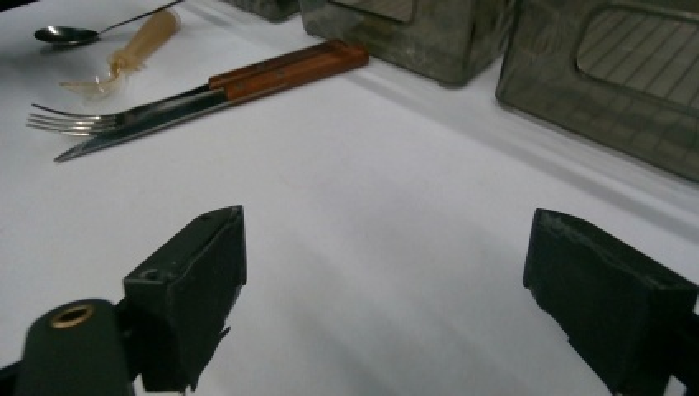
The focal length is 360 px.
Question: Roughly how far is the surface at (239, 56) from the surface at (409, 142) in the actual scene?
Options: 0.021 m | 0.042 m | 0.084 m | 0.167 m
Answer: 0.167 m

Question: What's the camera's distance to the surface at (187, 73)?
Options: 0.158 m | 0.270 m | 0.460 m | 0.783 m
Answer: 0.270 m

Question: Which of the surface at (239, 56) and the surface at (464, 73) is at the front, depth-wise?
Options: the surface at (464, 73) | the surface at (239, 56)
Answer: the surface at (464, 73)

